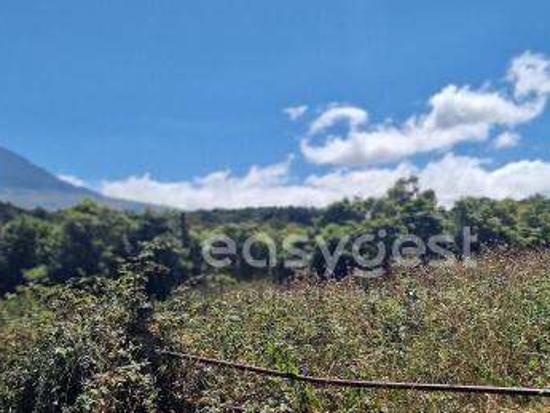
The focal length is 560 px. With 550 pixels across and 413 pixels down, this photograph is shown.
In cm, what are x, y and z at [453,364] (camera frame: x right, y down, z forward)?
(132, 117, 396)

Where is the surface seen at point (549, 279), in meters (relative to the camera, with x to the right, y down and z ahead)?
(2.86, 0.76, 5.55)

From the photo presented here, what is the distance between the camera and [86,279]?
5310mm

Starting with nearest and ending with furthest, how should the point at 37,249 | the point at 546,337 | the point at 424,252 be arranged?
the point at 546,337 → the point at 424,252 → the point at 37,249

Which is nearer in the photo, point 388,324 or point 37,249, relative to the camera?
point 388,324

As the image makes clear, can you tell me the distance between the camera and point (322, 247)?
893 inches

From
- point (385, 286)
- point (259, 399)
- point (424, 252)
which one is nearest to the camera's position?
point (259, 399)

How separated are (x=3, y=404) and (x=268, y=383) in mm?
2517

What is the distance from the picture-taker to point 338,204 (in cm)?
3812

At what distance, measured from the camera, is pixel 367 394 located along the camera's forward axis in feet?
10.4

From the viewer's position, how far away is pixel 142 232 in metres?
30.7

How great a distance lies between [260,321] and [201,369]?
1168 millimetres

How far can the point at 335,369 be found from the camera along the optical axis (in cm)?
382

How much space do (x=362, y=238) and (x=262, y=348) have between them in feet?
58.6

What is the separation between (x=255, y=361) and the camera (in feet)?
12.8

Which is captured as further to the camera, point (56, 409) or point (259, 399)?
point (56, 409)

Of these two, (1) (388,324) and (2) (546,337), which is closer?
(2) (546,337)

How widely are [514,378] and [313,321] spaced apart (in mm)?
1671

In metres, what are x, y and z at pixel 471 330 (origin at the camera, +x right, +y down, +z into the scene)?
(1.60, 1.01, 4.36)

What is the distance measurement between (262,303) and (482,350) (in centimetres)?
258

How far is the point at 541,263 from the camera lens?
6931mm

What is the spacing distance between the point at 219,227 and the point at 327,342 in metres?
32.9

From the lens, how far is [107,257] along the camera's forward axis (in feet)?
87.6
